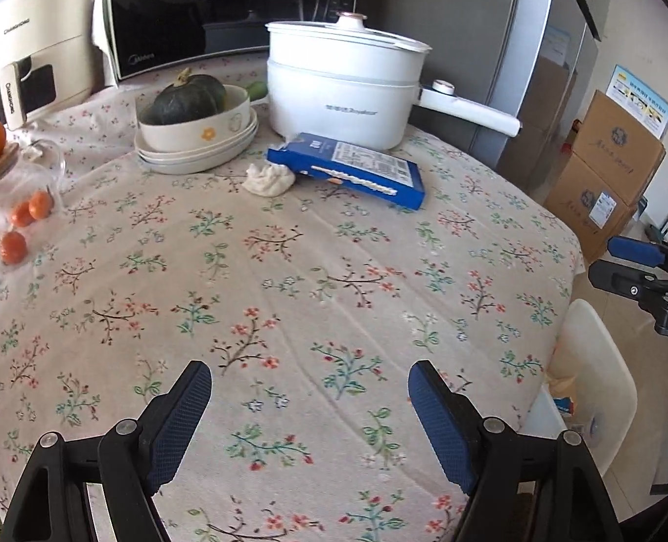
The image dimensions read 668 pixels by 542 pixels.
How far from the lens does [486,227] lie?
34.7cm

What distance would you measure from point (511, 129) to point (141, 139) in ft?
1.915

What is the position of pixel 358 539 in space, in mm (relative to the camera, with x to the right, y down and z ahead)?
(19, 165, 130)

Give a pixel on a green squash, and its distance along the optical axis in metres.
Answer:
(196, 117), 0.300 metres

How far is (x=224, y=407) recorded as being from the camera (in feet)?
0.578

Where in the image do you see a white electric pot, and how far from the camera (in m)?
(343, 92), 0.321 m

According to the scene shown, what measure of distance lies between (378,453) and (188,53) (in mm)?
564

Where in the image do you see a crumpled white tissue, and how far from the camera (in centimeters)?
(268, 180), 30.4 centimeters

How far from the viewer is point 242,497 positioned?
13.9 centimetres

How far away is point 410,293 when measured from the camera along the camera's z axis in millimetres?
261

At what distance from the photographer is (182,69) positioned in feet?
1.258

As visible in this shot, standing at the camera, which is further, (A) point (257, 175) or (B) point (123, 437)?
(A) point (257, 175)

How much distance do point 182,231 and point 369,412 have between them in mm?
240

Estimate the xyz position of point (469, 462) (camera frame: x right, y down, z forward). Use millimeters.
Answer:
(36, 48, 60)

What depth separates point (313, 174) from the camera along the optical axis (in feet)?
1.039

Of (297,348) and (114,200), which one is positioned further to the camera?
(114,200)

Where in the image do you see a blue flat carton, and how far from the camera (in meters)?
(354, 169), 0.307 meters

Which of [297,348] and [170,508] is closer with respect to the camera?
[170,508]

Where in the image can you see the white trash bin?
(600, 376)

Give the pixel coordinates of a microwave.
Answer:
[203,9]

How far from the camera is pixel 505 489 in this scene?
4.7cm

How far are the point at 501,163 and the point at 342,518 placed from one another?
0.697 meters

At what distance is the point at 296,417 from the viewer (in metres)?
0.180
